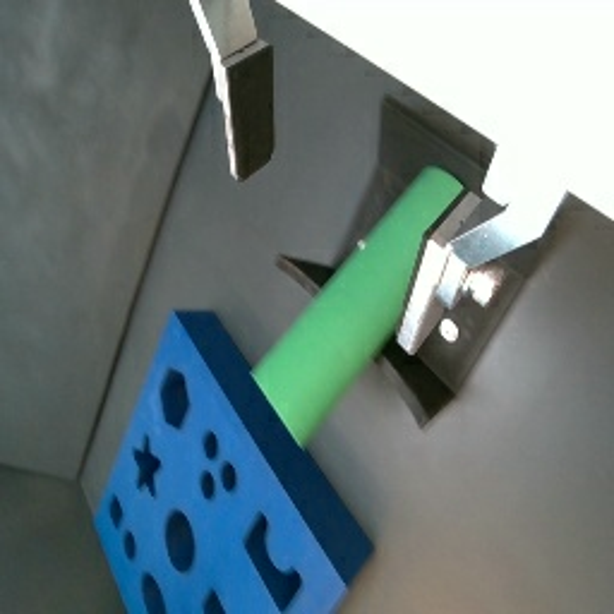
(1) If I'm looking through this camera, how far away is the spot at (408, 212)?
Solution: 22.6 centimeters
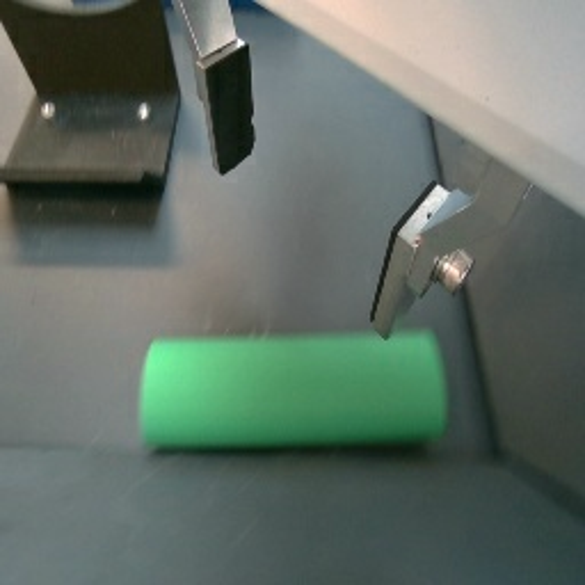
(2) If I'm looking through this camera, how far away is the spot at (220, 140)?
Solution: 15.6 centimeters
